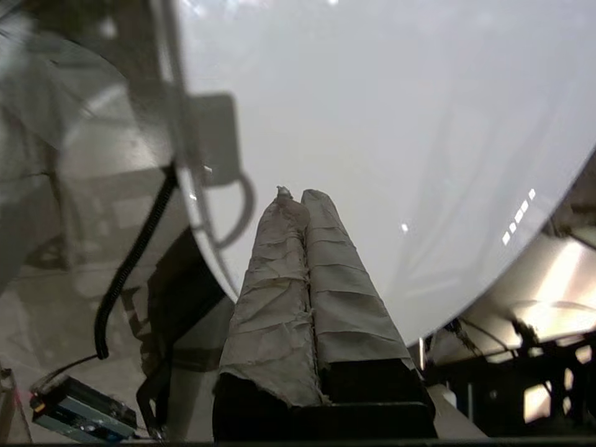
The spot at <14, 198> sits 637 millimetres from the camera.
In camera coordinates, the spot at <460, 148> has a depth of 340 millimetres.
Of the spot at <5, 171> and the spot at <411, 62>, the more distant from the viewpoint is the spot at <5, 171>.
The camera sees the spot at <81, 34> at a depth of 575 millimetres.
